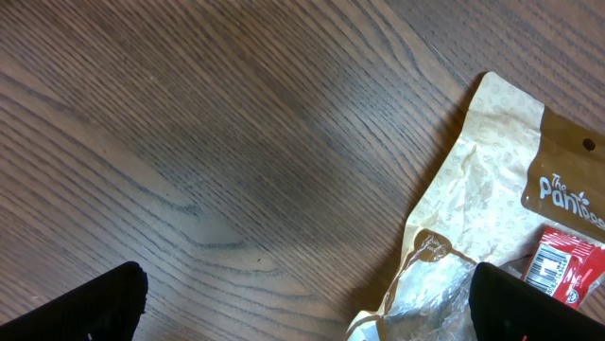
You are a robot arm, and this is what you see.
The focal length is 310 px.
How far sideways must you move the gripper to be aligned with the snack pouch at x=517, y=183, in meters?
Right 0.119 m.
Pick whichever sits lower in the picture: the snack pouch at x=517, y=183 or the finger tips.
The finger tips.
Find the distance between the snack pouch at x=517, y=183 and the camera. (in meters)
0.168 m.
